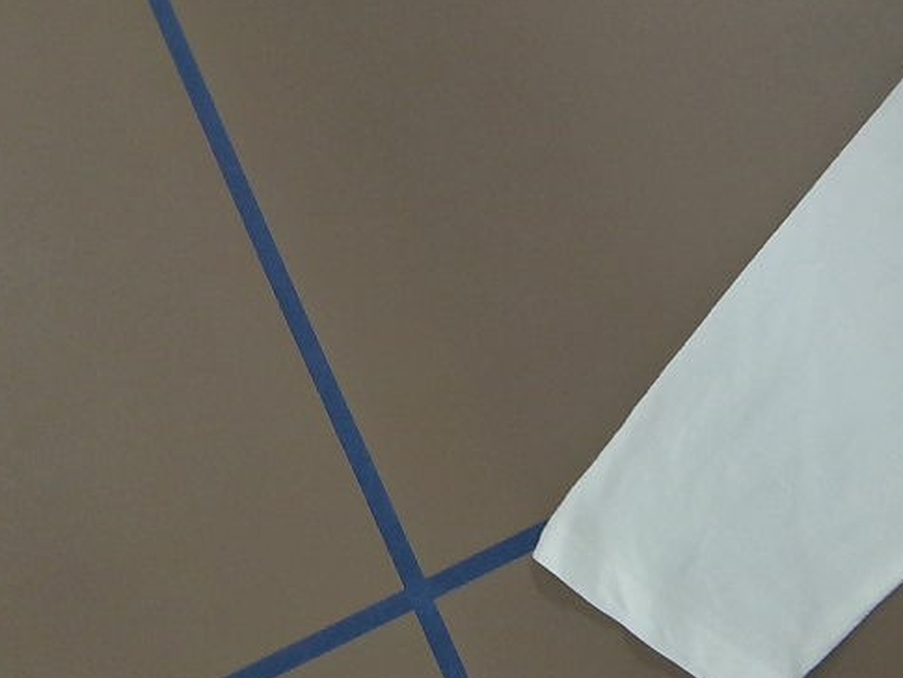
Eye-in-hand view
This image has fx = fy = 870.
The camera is 40.0 centimeters above the table.
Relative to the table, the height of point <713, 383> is 0.0 centimeters.
